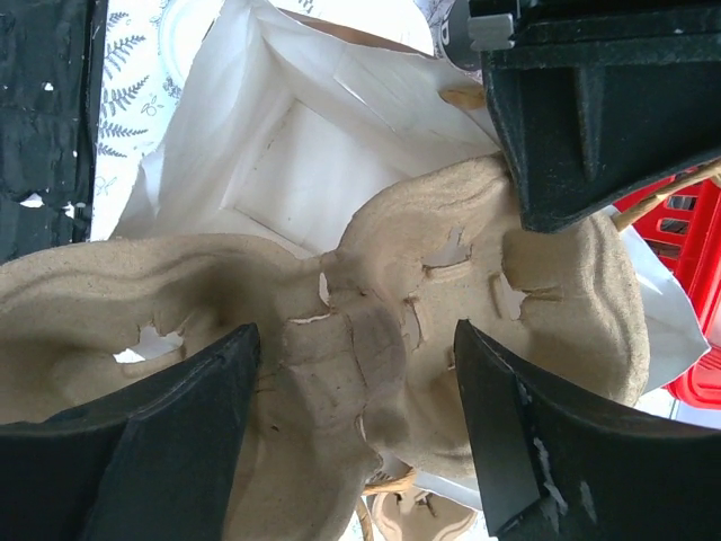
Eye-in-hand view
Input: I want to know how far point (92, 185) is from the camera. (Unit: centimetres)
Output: around 37.0 centimetres
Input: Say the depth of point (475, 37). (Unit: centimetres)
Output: around 9.4 centimetres
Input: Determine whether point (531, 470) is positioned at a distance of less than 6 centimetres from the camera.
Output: no
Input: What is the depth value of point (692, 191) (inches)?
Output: around 10.3 inches
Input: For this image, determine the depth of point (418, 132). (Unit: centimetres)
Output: around 16.2 centimetres
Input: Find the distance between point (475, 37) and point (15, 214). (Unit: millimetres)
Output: around 404 millimetres
